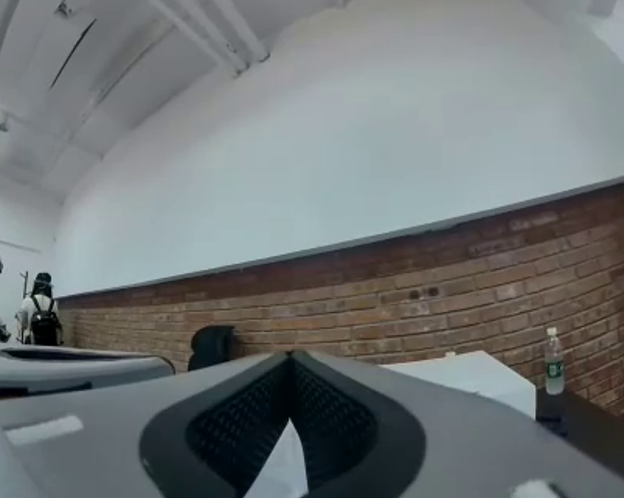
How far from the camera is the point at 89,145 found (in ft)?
6.164

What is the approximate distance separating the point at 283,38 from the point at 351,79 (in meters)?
0.798

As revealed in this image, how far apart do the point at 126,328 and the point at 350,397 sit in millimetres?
2107

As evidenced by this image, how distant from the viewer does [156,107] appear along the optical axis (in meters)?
1.725

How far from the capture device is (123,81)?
4.531 ft

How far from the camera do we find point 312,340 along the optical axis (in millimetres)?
977

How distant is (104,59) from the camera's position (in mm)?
1186

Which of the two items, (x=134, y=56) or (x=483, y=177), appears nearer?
(x=483, y=177)

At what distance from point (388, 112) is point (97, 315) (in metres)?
2.822

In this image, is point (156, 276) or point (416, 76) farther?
point (156, 276)

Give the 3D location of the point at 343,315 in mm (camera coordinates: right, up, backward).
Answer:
(133, -276, -953)

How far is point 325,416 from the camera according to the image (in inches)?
3.25

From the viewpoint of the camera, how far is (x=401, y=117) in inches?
34.42

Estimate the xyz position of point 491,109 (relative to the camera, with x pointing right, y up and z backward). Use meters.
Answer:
(0.732, 0.548, -0.735)

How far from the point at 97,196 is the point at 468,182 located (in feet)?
10.105

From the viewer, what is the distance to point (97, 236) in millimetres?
1694

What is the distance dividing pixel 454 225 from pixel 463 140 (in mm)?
332

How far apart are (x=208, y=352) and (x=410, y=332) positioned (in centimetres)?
88.2

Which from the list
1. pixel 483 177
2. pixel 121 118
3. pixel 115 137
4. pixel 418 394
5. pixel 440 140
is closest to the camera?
pixel 418 394

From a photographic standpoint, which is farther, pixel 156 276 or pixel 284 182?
pixel 156 276

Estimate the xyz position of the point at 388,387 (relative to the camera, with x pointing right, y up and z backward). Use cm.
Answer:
(2.8, -5.0, -7.8)

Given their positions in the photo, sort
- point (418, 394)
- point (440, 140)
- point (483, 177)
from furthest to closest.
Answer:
point (440, 140)
point (483, 177)
point (418, 394)

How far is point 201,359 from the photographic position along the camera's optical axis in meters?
1.029
